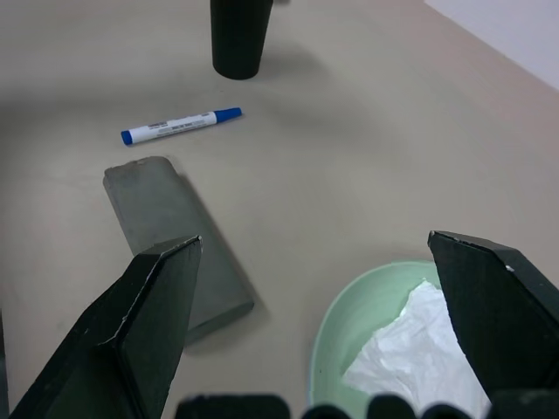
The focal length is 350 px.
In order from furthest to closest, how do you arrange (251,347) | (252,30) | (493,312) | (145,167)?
(252,30) → (145,167) → (251,347) → (493,312)

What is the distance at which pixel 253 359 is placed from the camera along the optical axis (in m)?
0.231

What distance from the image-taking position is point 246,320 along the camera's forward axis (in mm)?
247

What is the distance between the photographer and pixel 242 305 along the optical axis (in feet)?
0.794

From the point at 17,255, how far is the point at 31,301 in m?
0.041

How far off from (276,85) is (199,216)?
22.8 centimetres

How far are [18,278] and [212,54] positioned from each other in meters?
0.315

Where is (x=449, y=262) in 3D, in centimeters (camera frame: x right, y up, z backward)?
(4.7, -1.4, -9.1)

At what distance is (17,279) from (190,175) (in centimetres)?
15.4

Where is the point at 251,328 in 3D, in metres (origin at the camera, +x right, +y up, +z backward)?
(-0.017, -0.085, -0.243)

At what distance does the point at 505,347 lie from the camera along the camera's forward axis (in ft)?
0.231

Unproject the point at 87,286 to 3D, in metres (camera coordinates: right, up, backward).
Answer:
(-0.136, -0.056, -0.247)

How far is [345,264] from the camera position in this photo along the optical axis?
28.7 centimetres

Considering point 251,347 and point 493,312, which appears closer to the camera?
point 493,312

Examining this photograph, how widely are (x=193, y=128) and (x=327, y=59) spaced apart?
24.4 cm

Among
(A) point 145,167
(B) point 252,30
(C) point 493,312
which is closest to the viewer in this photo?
(C) point 493,312

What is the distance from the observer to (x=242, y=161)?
13.42 inches

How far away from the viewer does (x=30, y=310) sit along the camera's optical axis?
0.231 metres

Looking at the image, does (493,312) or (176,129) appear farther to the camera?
(176,129)

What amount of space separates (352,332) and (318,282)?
46 millimetres

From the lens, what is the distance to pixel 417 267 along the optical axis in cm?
28.3

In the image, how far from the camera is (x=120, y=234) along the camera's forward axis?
274 mm

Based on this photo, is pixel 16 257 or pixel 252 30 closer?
pixel 16 257
